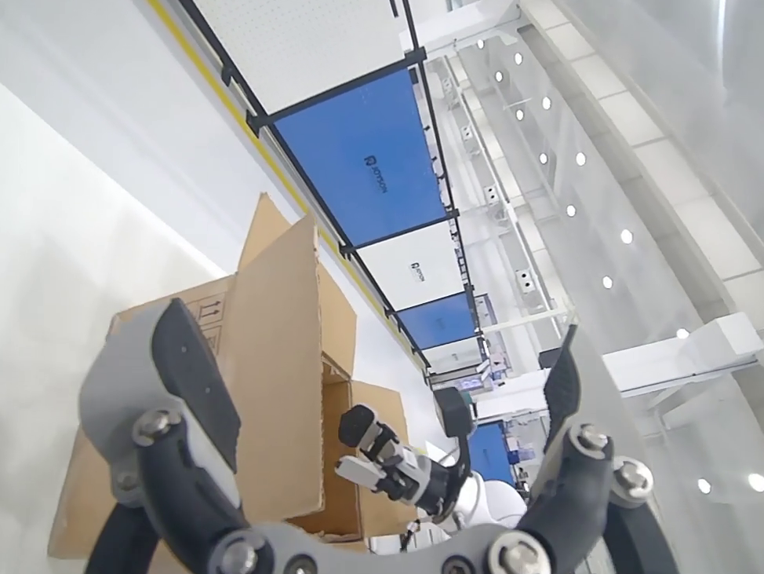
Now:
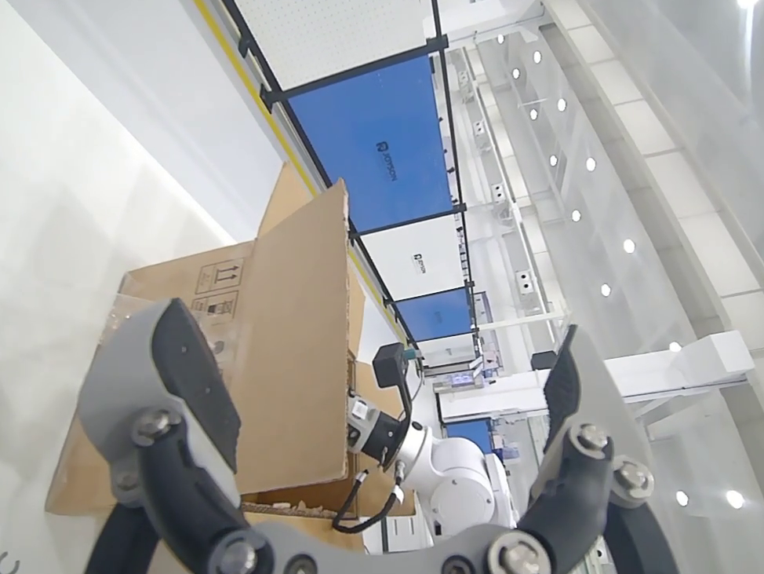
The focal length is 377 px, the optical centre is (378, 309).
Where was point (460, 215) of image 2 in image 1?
[453, 221]
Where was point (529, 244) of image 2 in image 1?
[527, 243]
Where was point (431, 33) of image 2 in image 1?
[409, 46]
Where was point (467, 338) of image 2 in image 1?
[472, 341]
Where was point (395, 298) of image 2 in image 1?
[397, 308]
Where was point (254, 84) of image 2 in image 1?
[240, 111]
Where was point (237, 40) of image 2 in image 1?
[220, 70]
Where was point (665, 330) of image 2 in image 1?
[671, 317]
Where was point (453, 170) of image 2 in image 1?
[443, 176]
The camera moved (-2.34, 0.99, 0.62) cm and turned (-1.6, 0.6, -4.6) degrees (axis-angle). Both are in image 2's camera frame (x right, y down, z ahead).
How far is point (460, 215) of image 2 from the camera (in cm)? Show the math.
Match in image 1: (453, 221)
Lens distortion: small
With the camera's turn undone = (453, 221) rotated by (1.6, -0.6, 4.6) degrees = (457, 216)
Disparity in x = 457 - 460 = -3 px, too small to triangulate
Estimated depth ~ 336.0 cm
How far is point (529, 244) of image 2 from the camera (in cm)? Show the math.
Match in image 1: (527, 243)
Lens distortion: small
With the camera's turn undone = (527, 243) rotated by (1.6, -0.6, 4.6) degrees = (528, 244)
Disparity in x = 528 - 529 = -1 px, too small to triangulate
Estimated depth ~ 680.8 cm
